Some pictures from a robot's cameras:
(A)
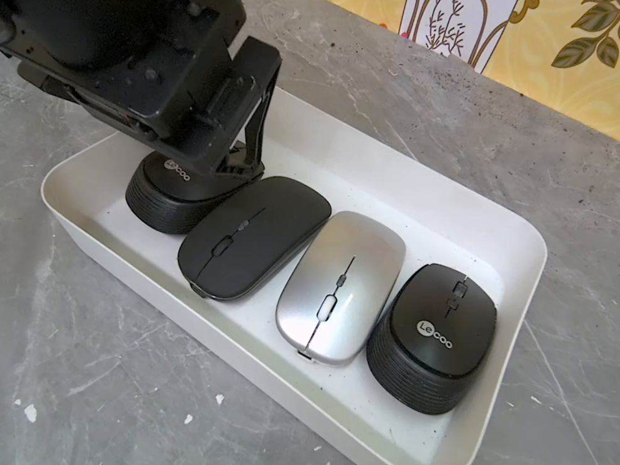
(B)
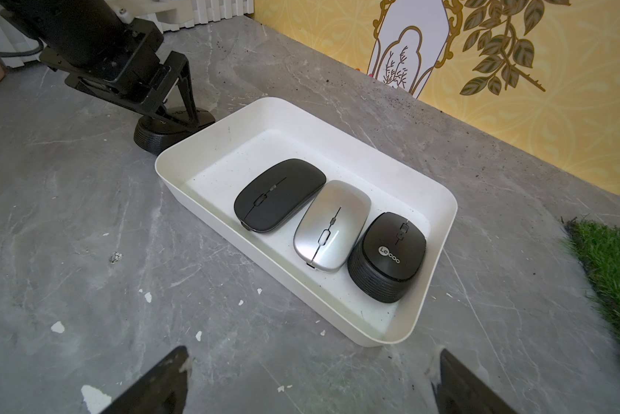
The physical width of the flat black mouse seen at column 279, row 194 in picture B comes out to 5.8 cm.
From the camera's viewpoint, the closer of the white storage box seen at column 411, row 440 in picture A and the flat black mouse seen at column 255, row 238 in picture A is the white storage box.
